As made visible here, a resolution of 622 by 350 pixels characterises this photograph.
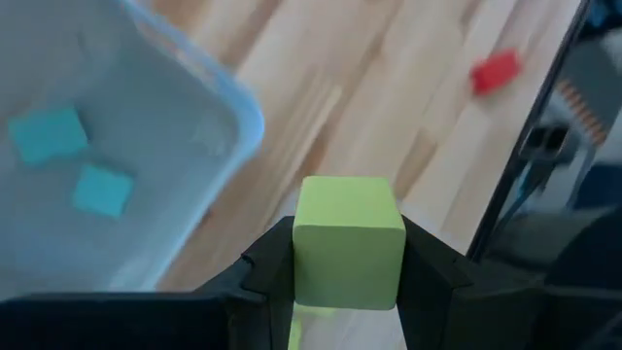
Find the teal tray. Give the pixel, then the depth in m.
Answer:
(194, 107), 0.243 m

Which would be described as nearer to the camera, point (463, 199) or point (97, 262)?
point (97, 262)

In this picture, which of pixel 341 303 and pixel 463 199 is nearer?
pixel 341 303

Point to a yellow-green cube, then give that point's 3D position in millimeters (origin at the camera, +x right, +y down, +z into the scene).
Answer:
[347,238], at (9, 16, 82)

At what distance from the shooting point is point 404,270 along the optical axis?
0.273ft

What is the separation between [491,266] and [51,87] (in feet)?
1.451

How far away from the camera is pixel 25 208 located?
8.15 inches

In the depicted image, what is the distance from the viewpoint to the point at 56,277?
0.215 m

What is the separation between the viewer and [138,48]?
227mm

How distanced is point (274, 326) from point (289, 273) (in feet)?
0.054

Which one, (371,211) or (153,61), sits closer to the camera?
(371,211)

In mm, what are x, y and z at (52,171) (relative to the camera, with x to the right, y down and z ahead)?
(-176, -4, 211)

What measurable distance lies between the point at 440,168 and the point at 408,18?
0.513ft

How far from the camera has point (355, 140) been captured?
297 millimetres

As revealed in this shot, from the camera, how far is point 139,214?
9.14 inches

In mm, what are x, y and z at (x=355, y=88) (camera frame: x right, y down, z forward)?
(39, -83, 294)

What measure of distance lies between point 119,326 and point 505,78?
0.413 metres

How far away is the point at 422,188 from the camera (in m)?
0.328

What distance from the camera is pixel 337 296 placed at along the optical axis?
89 mm
